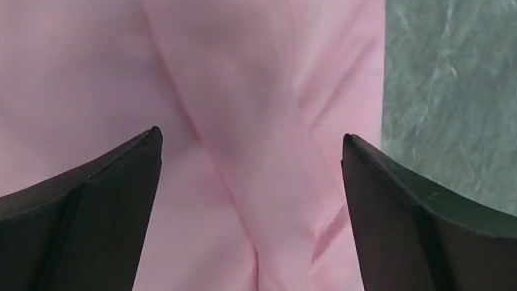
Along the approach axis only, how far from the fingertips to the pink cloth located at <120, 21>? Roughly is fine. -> The pink cloth located at <120, 21>: 57 mm.
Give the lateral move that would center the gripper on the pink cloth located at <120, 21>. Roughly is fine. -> About 62 mm to the left.
